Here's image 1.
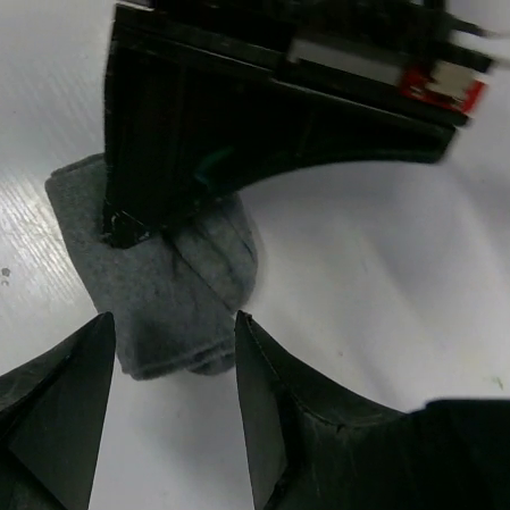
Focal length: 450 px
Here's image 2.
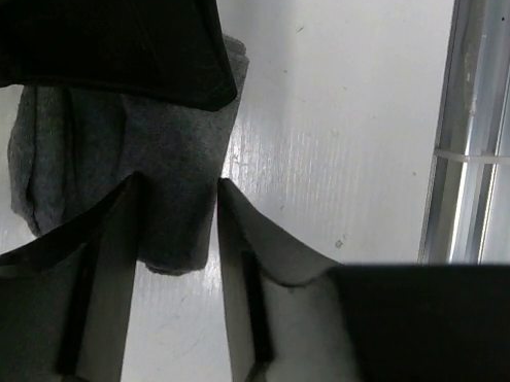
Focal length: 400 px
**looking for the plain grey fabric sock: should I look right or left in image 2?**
Left.

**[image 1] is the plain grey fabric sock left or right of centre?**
Left.

